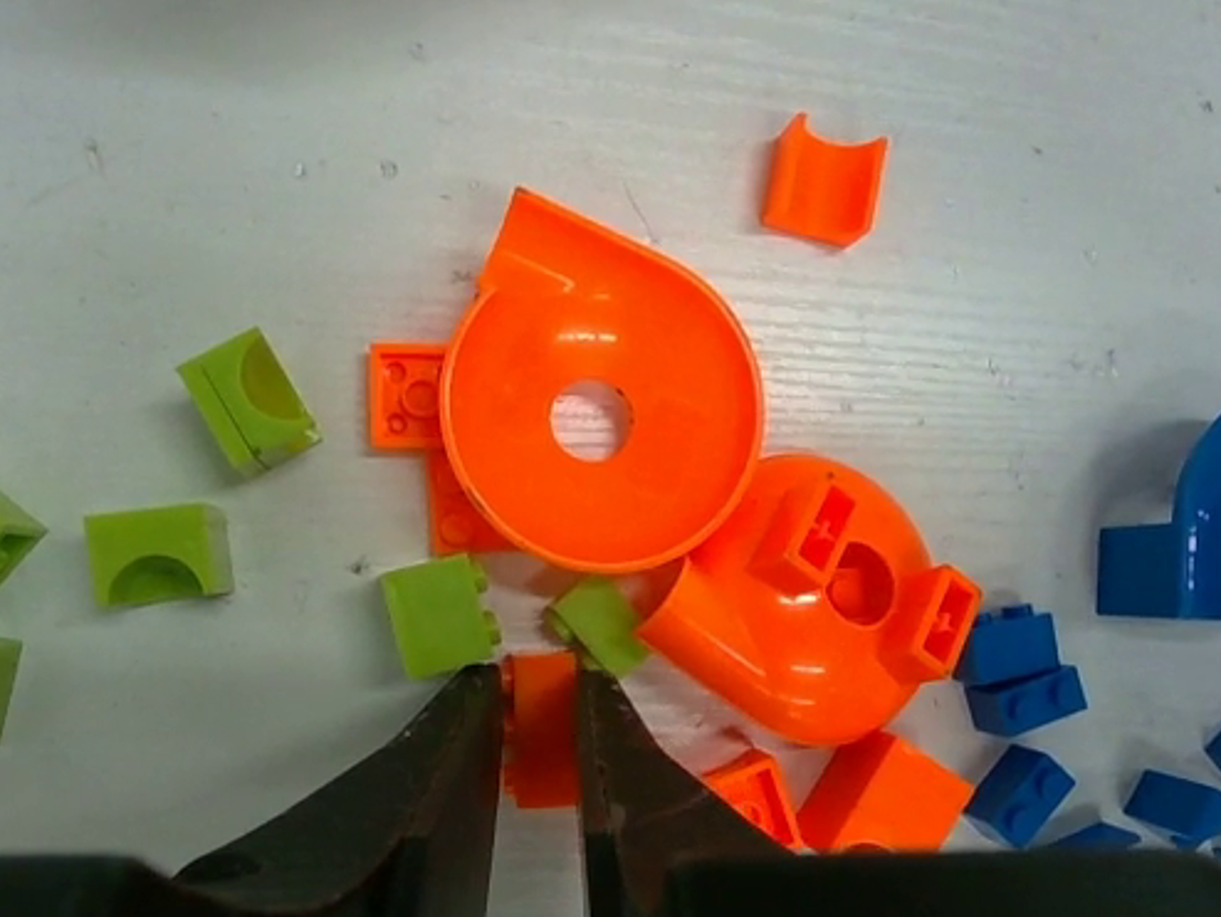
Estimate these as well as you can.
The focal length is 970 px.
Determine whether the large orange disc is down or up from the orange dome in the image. up
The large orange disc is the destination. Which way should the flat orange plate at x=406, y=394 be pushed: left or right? right
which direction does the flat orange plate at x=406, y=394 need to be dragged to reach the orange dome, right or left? right
